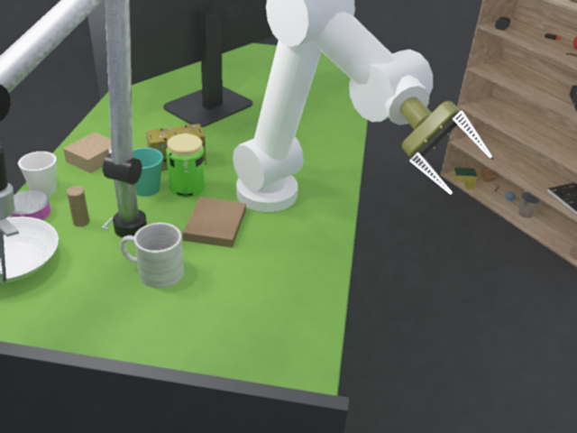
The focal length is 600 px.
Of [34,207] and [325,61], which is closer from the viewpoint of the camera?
[34,207]

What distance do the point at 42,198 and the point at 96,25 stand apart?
5.440 feet

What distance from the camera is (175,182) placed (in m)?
1.362

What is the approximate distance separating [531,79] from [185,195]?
5.307 ft

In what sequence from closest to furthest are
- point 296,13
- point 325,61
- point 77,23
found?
point 77,23 < point 296,13 < point 325,61

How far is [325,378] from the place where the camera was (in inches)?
39.54

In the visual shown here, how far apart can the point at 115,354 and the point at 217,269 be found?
26.9cm

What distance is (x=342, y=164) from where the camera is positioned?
1.535 metres

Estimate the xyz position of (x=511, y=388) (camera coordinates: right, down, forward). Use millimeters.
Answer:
(672, 517, 1821)

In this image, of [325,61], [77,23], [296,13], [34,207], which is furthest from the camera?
[325,61]

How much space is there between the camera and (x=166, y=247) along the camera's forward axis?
119.7 cm

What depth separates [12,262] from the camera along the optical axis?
1181 millimetres

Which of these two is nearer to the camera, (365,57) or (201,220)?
(365,57)

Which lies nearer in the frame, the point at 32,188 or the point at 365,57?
the point at 365,57

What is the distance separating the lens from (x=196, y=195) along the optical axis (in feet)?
4.566

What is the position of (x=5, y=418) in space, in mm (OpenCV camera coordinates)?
(-423, 302, 905)

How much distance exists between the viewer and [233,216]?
1.304 metres

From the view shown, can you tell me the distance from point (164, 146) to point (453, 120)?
71.1 cm

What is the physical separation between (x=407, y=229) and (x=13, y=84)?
1.816 m

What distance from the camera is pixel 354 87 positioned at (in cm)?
112.9

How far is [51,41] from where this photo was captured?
2.888 ft

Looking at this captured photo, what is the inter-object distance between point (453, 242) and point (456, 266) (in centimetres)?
14.4

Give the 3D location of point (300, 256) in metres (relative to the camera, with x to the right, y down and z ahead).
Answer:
(0.025, 0.083, 1.245)
